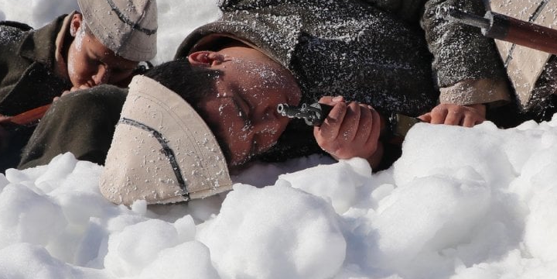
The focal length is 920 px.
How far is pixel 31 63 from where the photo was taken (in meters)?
2.38

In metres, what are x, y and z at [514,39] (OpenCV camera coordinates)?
(0.33, -0.14, 1.26)

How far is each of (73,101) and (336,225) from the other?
2.67 feet

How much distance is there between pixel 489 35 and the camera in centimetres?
124

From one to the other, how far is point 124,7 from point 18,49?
41 cm

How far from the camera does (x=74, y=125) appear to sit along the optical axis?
1.70 metres

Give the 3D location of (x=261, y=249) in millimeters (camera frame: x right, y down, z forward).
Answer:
(-19, 122, 1026)

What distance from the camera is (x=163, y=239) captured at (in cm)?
111

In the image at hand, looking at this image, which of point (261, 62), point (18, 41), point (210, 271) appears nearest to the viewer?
point (210, 271)

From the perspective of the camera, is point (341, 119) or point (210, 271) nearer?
point (210, 271)

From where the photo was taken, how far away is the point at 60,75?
7.73 ft

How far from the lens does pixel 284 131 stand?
61.4 inches

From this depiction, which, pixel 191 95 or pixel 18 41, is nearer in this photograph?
pixel 191 95

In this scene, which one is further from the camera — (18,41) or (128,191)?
(18,41)

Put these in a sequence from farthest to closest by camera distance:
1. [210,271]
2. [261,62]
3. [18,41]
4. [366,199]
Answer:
[18,41], [261,62], [366,199], [210,271]

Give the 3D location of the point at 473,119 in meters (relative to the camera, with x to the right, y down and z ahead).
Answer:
(0.34, -0.03, 1.56)

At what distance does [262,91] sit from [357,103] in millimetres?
152

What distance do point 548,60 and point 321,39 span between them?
41cm

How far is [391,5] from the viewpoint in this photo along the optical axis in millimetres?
1803

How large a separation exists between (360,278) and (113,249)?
31cm

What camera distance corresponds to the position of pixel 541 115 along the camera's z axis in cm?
166

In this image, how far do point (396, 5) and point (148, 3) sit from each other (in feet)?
2.20

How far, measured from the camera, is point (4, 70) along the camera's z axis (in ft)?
7.98
